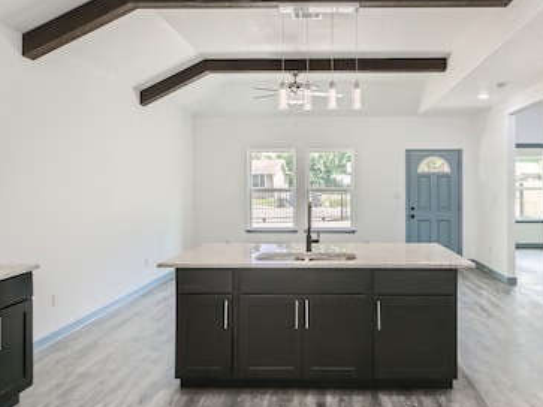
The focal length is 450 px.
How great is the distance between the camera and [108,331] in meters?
4.82

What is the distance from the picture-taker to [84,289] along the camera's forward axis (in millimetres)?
5081

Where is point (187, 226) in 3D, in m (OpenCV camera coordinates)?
(-1.44, 0.40, 8.33)

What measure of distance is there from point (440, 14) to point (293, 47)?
1.90m

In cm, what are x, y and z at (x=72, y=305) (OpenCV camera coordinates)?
(-195, 102, 486)

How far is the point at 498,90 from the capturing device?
540cm

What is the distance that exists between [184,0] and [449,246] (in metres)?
6.34

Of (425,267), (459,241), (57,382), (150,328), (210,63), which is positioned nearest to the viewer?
(425,267)

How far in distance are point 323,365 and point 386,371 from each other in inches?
17.5

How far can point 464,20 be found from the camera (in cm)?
422

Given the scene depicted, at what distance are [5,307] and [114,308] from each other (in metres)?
2.67

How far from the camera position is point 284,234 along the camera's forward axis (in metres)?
8.41

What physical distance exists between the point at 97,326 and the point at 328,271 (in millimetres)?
2934

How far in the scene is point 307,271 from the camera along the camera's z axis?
3.18 meters

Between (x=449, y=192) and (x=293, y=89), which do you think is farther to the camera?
(x=449, y=192)

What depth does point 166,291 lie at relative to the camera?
6.60 meters

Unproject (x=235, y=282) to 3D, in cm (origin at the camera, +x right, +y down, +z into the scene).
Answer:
(-23, 55, 326)

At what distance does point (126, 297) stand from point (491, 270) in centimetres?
542

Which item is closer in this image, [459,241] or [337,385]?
[337,385]

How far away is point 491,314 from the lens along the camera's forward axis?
4788 millimetres

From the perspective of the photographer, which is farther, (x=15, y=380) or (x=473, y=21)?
(x=473, y=21)

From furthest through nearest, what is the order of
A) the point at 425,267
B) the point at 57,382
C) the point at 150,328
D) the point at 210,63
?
the point at 210,63 > the point at 150,328 > the point at 57,382 > the point at 425,267

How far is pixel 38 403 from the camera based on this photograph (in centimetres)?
332
